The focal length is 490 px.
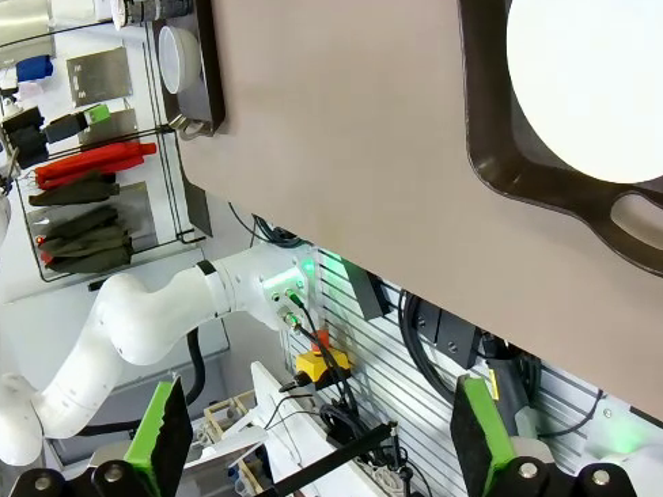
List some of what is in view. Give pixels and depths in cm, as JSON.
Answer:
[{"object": "bowl", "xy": [616, 56], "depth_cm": 18.0}]

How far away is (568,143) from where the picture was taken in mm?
216

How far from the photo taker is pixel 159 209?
15.519 feet

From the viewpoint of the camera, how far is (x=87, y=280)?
14.494 ft

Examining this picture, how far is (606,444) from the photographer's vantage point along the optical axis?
0.45 meters

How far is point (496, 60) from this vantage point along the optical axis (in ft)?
0.95

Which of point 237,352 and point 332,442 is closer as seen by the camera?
point 332,442

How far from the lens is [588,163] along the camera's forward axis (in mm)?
209

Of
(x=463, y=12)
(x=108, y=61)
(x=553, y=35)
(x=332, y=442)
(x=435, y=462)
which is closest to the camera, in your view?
(x=553, y=35)

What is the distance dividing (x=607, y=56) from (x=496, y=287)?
21.0 centimetres

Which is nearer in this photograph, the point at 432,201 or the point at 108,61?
the point at 432,201

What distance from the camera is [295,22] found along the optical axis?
0.49m

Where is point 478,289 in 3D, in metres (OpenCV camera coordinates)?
(0.117, 0.032, 0.379)

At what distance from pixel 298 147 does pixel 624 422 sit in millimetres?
472

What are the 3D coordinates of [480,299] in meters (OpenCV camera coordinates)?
(0.119, 0.040, 0.380)

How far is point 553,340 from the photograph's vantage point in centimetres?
32.3

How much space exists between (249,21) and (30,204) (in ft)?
13.62

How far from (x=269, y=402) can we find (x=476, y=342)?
2.438ft
